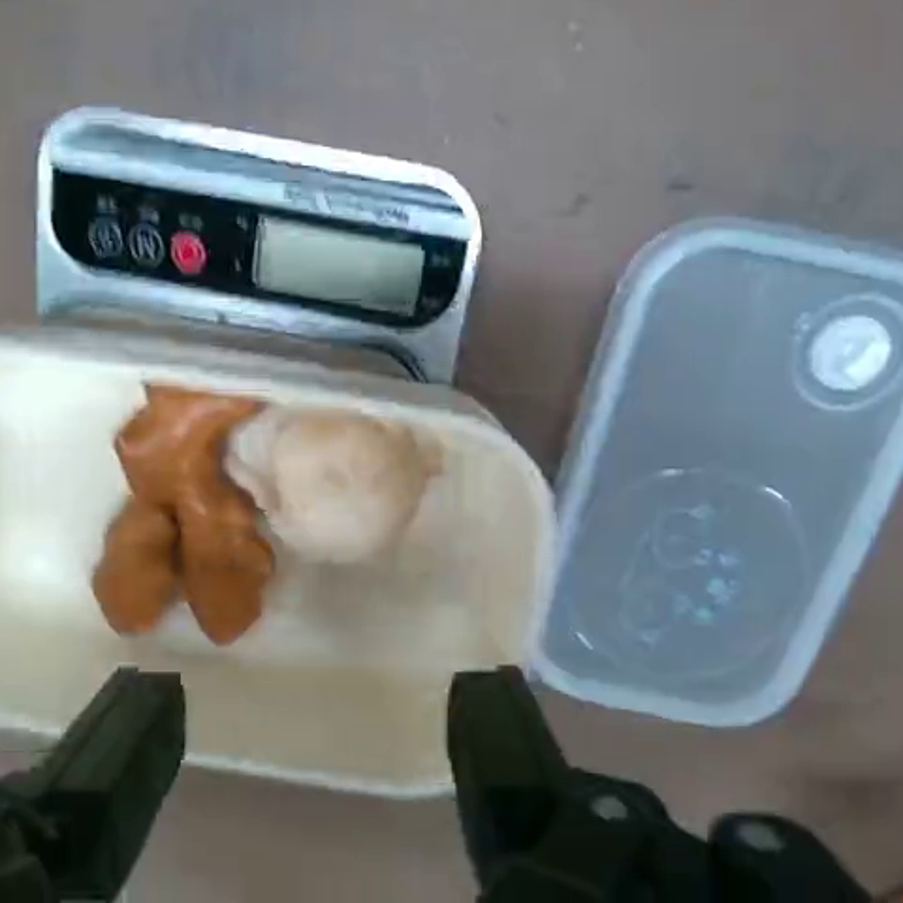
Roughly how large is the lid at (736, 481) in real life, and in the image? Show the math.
Actual span ≈ 19.3 cm
Endpoints: (664, 715), (813, 236)
Span in pixels = √((813 − 664)² + (715 − 236)²) = 502 px
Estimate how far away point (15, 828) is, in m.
0.09
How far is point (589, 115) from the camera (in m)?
0.23
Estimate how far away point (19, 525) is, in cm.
26.5
